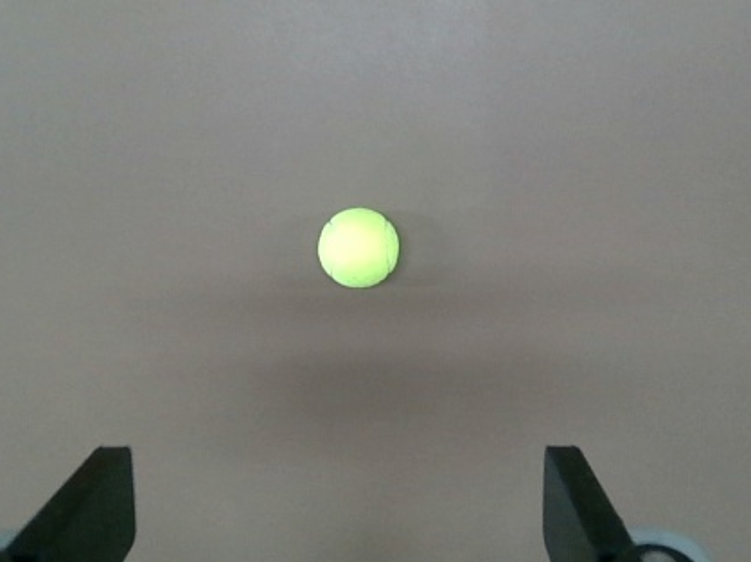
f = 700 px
> How wide should I open the fingers to get around the yellow-green tennis ball in millimetres? Format: JSON
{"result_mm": 64}
> Tell me how far into the scene the yellow-green tennis ball sits, measured from the camera. I need it in millimetres. Format: JSON
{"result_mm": 562}
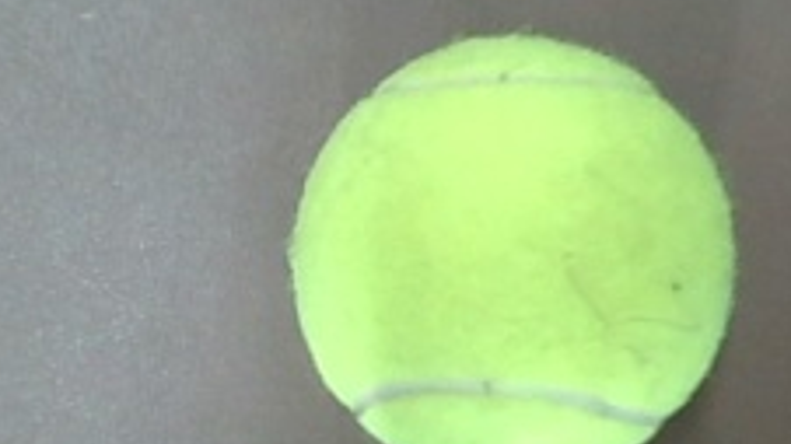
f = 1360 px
> How wide should I open the fingers to get around the tennis ball in millimetres? Format: JSON
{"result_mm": 63}
> Tell me how far into the scene the tennis ball sits, measured from the camera. I need it in millimetres. Format: JSON
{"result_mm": 186}
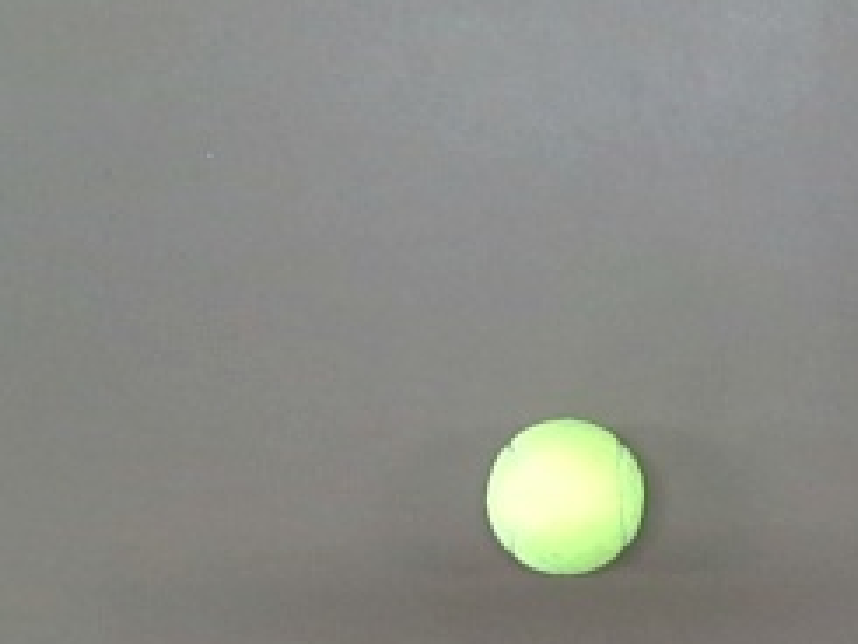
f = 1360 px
> Tell me how far into the scene the yellow-green tennis ball sits, measured from the camera. I need it in millimetres. Format: JSON
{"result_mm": 561}
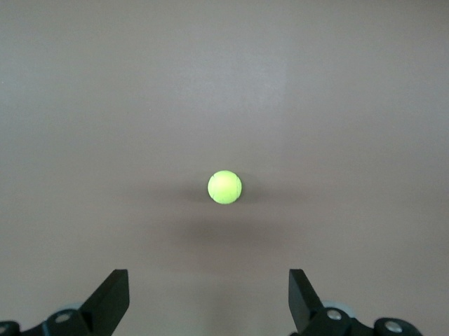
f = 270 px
> Tell me how far into the scene the yellow-green tennis ball sits, measured from the camera. I need it in millimetres. Format: JSON
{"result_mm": 520}
